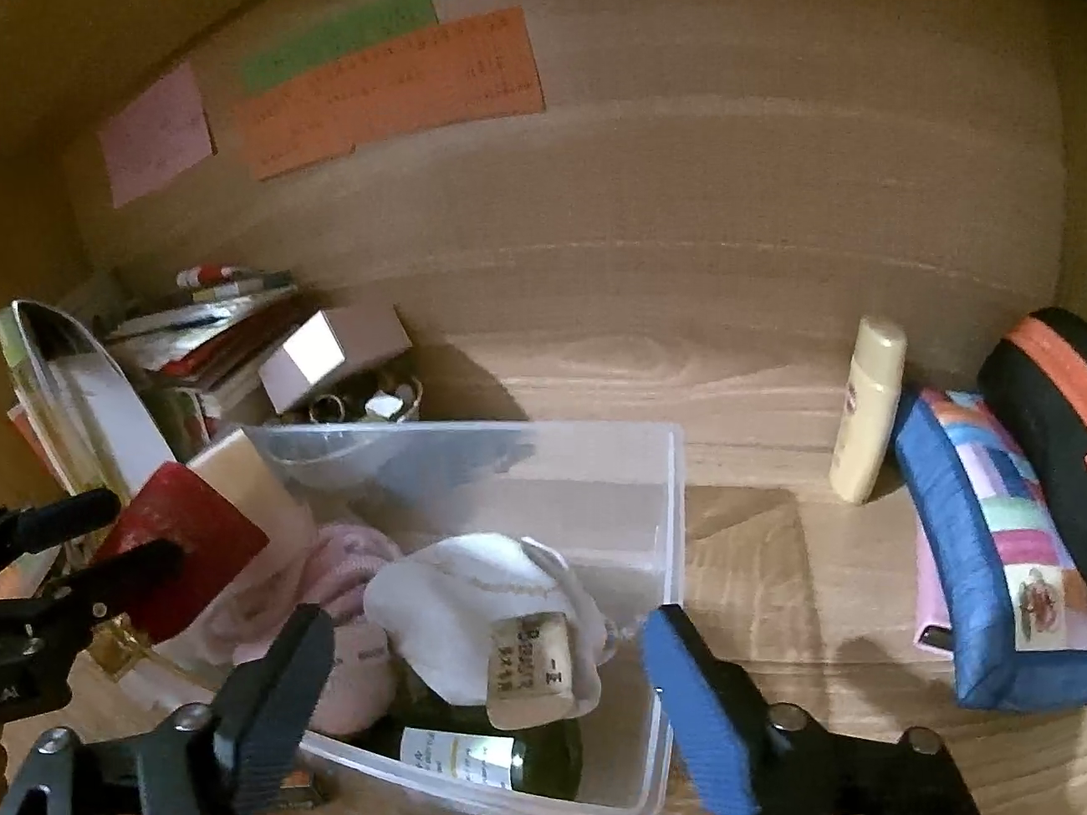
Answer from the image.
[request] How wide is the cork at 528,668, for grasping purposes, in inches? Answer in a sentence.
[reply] A grasp on the cork at 528,668 requires a jaw opening of about 0.9 inches.
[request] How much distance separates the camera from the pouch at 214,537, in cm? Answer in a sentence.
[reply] Seen from the camera, the pouch at 214,537 lies at a depth of 19.3 centimetres.
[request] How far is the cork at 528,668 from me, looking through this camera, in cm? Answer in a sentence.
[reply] The estimated depth of the cork at 528,668 from the camera is 13.6 centimetres.
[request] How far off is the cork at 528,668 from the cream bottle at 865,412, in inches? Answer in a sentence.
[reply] distance from the cream bottle at 865,412 to the cork at 528,668 is roughly 8.3 inches
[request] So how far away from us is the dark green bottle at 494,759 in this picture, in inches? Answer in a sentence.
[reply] Seen from the camera, the dark green bottle at 494,759 lies at a depth of 5.3 inches.
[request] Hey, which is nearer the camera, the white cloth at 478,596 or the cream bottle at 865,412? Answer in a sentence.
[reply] Between the cream bottle at 865,412 and the white cloth at 478,596, the nearer to the camera turns out to be the white cloth.
